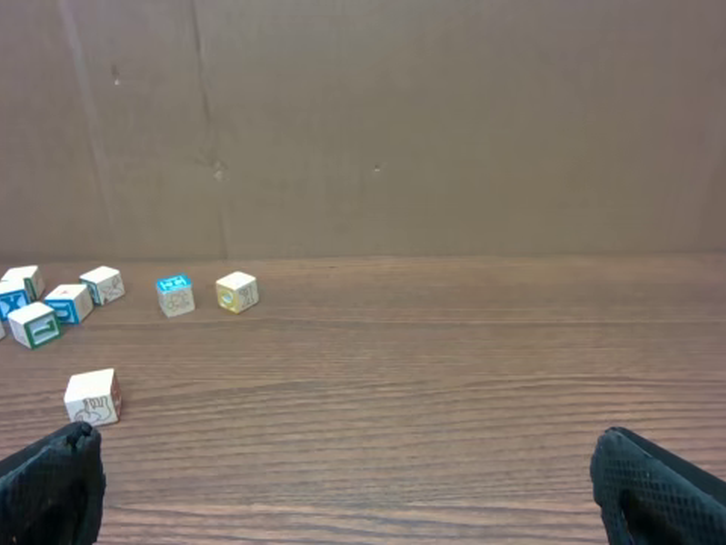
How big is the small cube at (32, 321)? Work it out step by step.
Actual span ≈ 3.9 cm
Opposite edges: (26, 305), (41, 343)
Span in pixels = √((41 − 26)² + (343 − 305)²) = 41 px
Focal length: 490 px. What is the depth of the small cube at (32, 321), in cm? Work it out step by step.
Depth = focal length × actual span / span in pixels = 490 × 3.9 / 41 = 46.6 cm
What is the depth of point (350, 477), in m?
0.31
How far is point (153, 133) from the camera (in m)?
0.58
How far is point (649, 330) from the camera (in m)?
0.47
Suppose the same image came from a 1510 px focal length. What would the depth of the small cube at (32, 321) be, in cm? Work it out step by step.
Depth = focal length × actual span / span in pixels = 1510 × 3.9 / 41 = 143.6 cm
